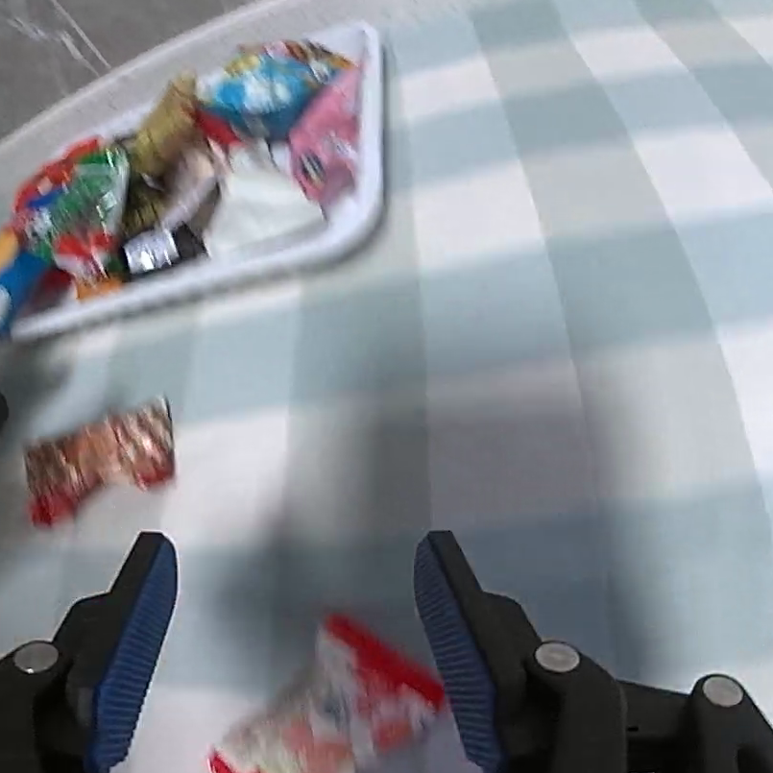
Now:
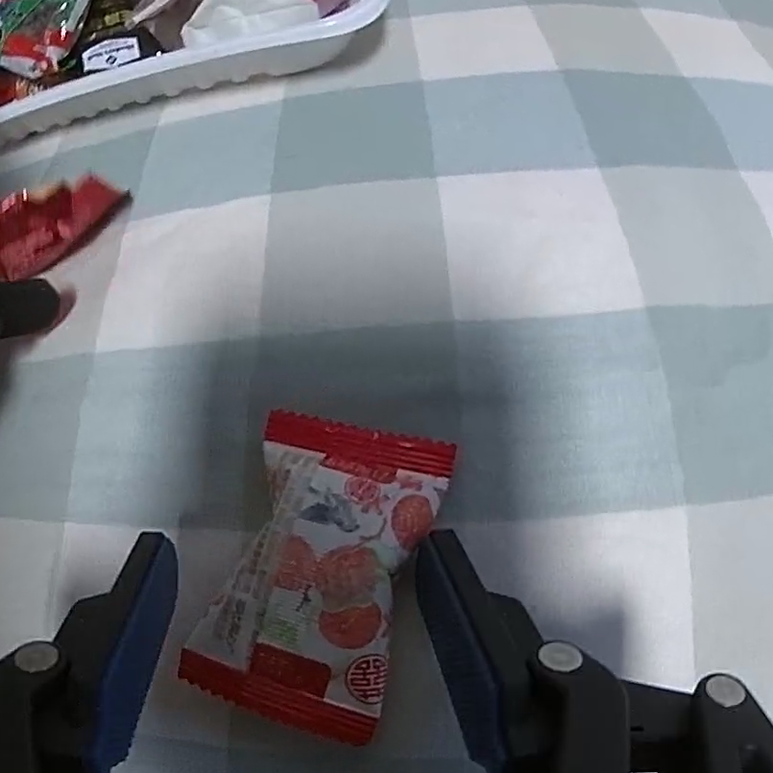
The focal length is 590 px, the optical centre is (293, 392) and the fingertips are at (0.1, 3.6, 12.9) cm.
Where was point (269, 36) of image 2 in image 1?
[280, 247]
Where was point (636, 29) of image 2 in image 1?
[625, 168]
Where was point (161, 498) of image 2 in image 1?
[204, 668]
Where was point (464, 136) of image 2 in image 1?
[453, 340]
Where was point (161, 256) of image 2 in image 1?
[205, 465]
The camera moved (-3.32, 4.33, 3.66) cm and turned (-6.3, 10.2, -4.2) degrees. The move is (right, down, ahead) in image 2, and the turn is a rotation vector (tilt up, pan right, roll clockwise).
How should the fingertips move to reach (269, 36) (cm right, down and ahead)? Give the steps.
Same point in image 1: (280, 247)
Lens distortion: too large to triangulate
Depth ≈ 18.1 cm
Right of the camera ≈ -0.9 cm
Down from the camera ≈ -12.6 cm
Offset = (right, down, depth) - fingertips = (-0.9, -12.6, 18.1) - (0.1, 3.6, 12.9) = (-1.0, -16.2, 5.2) cm
Between the fingers? no
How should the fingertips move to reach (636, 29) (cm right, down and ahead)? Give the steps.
Same point in image 1: (625, 168)
Lens distortion: too large to triangulate
Depth ≈ 17.8 cm
Right of the camera ≈ 14.1 cm
Down from the camera ≈ -15.0 cm
Offset = (right, down, depth) - fingertips = (14.1, -15.0, 17.8) - (0.1, 3.6, 12.9) = (14.0, -18.6, 4.9) cm
Between the fingers? no
